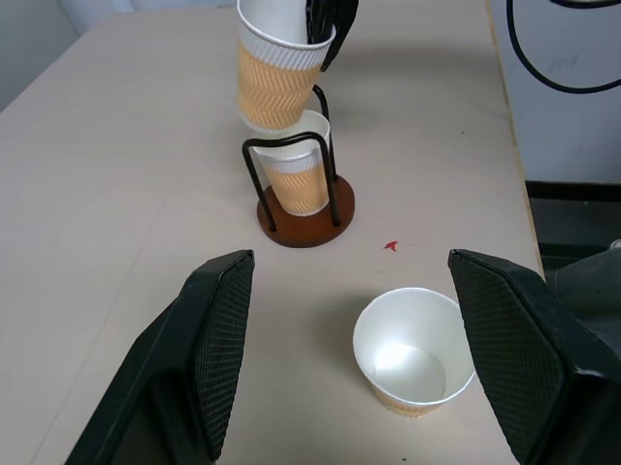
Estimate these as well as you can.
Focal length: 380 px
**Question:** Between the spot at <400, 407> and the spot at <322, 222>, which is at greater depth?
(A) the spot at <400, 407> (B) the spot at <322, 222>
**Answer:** B

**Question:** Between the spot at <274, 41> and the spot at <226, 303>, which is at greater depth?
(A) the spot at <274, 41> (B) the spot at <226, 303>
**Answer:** A

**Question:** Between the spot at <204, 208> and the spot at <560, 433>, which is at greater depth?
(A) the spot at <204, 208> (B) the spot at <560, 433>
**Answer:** A

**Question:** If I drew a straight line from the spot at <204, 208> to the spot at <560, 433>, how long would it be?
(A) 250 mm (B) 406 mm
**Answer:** B

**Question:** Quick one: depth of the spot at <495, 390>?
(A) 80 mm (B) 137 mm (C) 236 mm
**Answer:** A

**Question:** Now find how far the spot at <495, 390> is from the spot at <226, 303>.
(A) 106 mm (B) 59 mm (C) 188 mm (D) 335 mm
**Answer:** B

